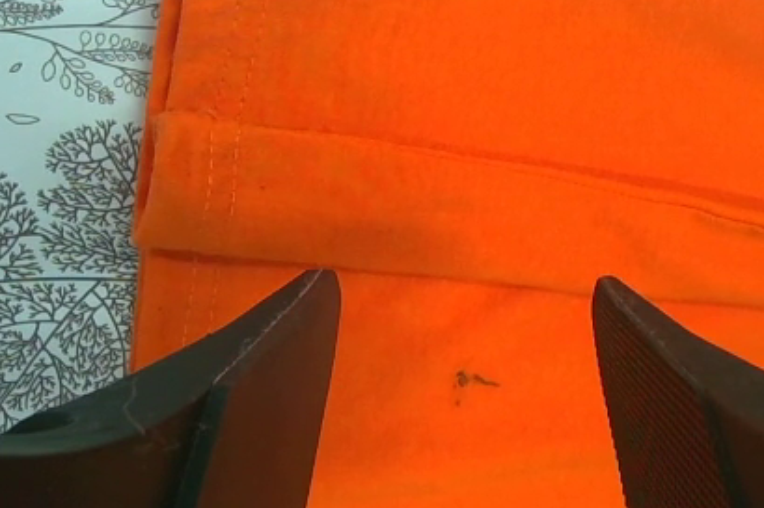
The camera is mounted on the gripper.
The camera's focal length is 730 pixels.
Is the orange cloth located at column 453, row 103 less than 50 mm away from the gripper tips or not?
No
